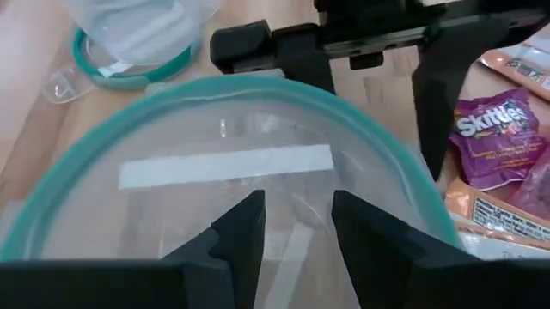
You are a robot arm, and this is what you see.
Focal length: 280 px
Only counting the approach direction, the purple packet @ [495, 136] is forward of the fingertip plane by 10.7 cm.
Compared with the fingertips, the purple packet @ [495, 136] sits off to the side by 15.7 cm right.
